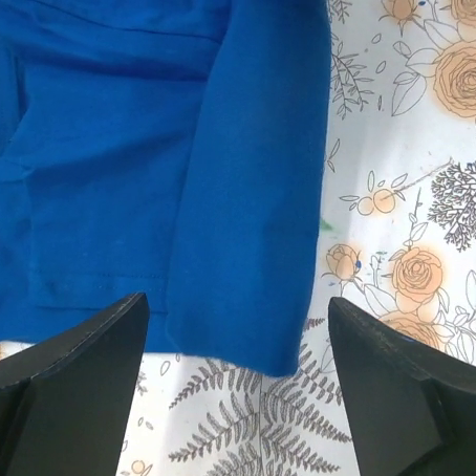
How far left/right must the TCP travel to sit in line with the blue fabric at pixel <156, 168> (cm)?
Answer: Just about 4.3 cm left.
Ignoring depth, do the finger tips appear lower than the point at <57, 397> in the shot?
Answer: No.
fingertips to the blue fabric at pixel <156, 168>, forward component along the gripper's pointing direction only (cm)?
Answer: About 9.3 cm, forward only.
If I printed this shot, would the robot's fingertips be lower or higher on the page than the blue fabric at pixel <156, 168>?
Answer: The robot's fingertips are lower in the shot.
